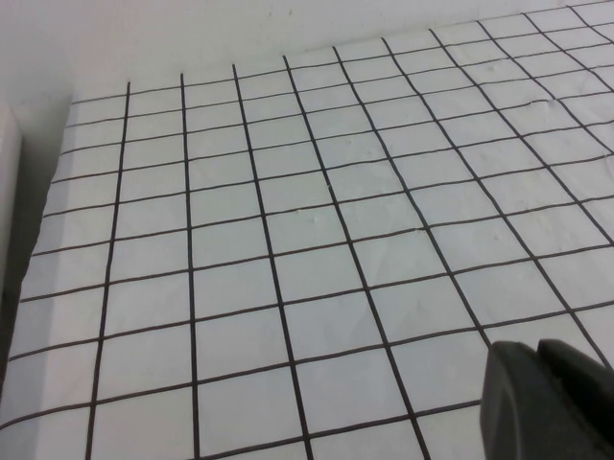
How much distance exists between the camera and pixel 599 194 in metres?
0.366

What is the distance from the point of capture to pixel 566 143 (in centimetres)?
40.8

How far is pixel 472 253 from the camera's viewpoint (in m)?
0.335

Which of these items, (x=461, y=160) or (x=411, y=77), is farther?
(x=411, y=77)

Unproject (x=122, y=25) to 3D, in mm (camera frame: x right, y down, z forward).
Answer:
(-150, -177, 485)

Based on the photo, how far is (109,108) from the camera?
1.610ft

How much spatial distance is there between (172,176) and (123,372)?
16.5cm

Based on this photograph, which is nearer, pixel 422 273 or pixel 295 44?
pixel 422 273

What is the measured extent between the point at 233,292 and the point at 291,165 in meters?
0.125

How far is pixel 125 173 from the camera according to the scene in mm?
419

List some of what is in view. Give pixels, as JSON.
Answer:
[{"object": "box", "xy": [8, 192]}]

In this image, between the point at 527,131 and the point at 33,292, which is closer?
the point at 33,292

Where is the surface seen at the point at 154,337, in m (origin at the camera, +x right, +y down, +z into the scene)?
(-0.078, 0.053, 0.305)

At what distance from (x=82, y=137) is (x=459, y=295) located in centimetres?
31.7

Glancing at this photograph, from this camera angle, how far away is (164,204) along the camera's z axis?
0.390 m

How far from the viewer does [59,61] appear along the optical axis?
19.37 inches

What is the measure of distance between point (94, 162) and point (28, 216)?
0.137 metres

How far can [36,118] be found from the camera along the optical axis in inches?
20.50
